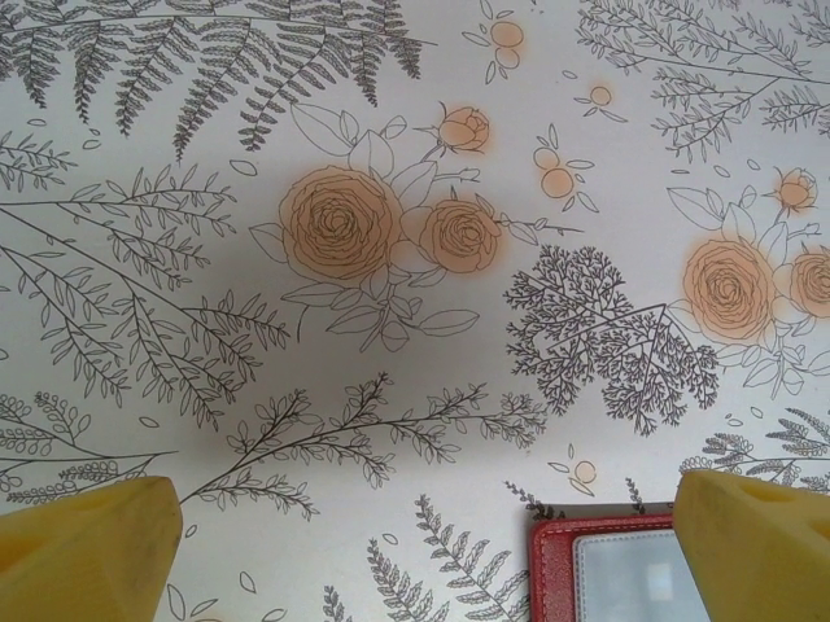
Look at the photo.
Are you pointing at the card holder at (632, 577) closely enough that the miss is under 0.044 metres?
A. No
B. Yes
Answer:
A
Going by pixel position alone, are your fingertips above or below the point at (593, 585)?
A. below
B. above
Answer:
B
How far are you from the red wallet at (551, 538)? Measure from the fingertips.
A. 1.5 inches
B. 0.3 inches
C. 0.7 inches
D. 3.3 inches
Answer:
D
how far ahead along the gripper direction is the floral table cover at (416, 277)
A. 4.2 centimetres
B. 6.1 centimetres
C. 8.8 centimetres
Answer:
C
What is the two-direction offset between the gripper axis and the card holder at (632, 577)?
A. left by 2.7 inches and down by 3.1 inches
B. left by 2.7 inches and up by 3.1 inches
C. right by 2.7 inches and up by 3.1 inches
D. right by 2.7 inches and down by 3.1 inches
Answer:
D
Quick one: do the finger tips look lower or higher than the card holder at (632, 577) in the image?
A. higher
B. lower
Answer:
A
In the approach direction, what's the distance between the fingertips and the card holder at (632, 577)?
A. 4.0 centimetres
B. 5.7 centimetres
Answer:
A
